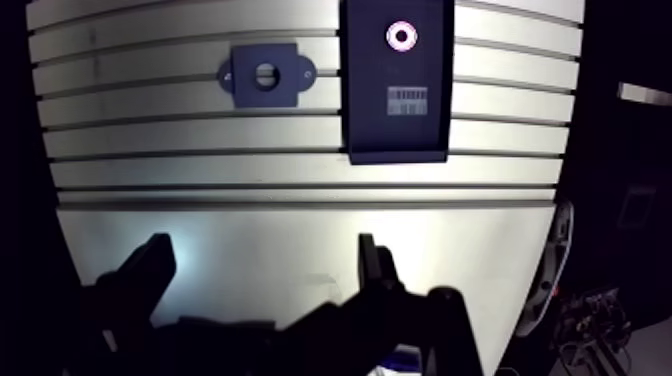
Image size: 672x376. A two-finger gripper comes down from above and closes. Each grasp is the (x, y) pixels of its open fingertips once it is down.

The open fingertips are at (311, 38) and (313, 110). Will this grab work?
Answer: No

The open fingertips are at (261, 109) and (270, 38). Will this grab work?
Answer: Yes

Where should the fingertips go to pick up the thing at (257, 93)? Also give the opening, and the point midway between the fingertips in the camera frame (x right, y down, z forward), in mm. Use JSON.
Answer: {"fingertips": [[266, 37], [268, 109]], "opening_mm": 90, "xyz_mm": [-78, -150, 440]}

